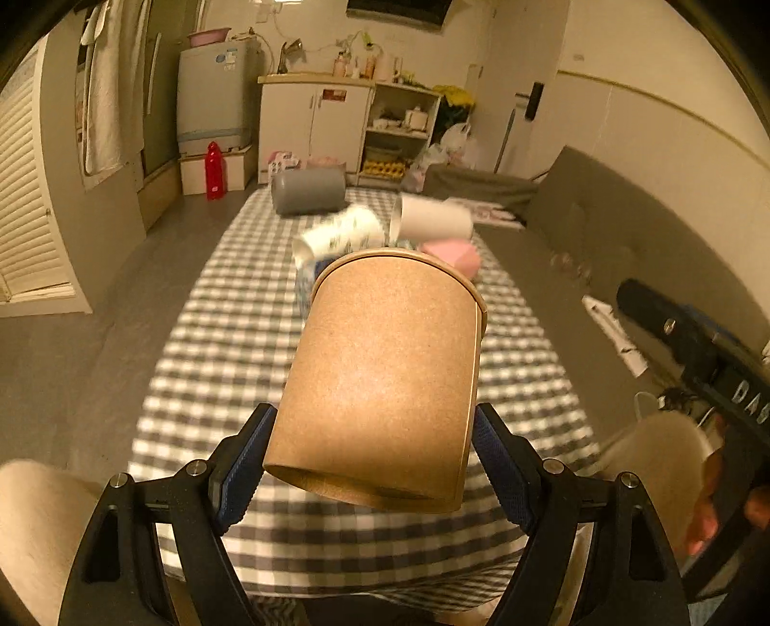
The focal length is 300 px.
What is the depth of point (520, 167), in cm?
133.5
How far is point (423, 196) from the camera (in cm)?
116.4
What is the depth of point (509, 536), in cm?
14.8
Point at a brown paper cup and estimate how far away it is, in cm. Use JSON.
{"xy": [375, 418], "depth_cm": 7.5}
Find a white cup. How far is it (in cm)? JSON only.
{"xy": [354, 229], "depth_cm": 28.3}
